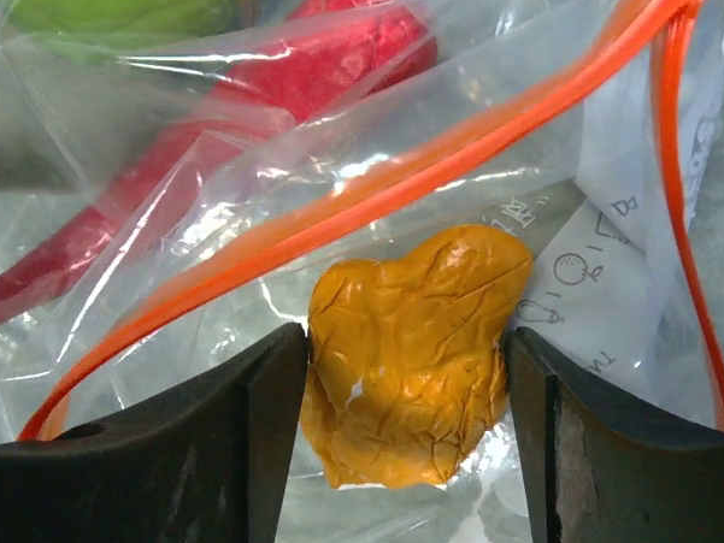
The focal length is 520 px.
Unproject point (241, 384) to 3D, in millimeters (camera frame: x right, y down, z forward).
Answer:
(-23, 22, 104)

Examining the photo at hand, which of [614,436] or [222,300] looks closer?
[614,436]

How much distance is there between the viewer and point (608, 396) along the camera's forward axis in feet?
0.283

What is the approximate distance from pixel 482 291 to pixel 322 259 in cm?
5.3

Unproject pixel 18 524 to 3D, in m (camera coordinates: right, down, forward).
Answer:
(-0.033, 0.024, 0.054)

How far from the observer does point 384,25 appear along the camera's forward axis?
111 mm

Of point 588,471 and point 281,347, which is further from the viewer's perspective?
point 281,347

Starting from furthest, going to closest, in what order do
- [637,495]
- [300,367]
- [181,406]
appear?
[300,367], [181,406], [637,495]

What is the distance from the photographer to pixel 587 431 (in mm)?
74

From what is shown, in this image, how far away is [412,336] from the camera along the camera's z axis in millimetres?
128

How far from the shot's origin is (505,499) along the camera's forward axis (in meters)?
0.163

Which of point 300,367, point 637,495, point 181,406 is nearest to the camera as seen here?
point 637,495

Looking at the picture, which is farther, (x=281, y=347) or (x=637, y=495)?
(x=281, y=347)

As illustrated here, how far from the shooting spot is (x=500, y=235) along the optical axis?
0.127 metres

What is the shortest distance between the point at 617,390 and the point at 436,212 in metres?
0.070

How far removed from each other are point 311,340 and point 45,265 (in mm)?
83

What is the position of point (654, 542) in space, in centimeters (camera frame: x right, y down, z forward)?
(3.3, 3.1, 5.5)

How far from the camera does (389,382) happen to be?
5.11 inches

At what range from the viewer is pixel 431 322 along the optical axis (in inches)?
4.99

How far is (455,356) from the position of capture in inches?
5.02

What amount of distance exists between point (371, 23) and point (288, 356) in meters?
0.079

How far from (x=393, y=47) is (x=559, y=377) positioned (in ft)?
0.250

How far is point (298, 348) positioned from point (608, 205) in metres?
0.088
